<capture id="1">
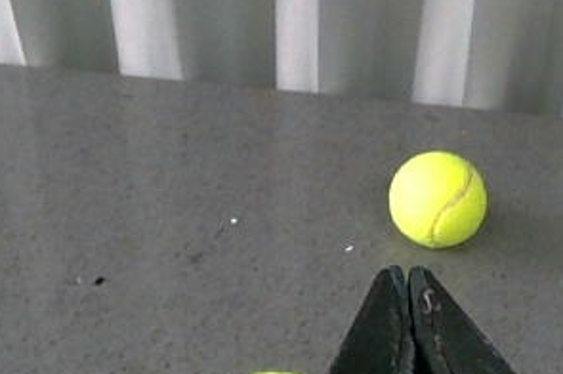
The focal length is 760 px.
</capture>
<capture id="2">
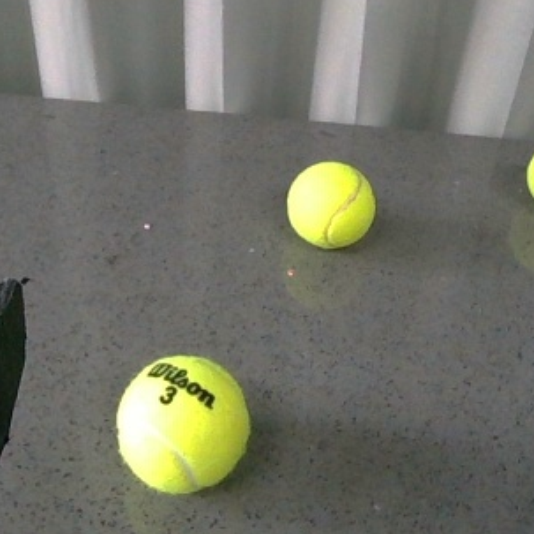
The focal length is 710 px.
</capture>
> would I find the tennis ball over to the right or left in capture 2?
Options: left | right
left
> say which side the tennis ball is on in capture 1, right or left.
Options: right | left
right
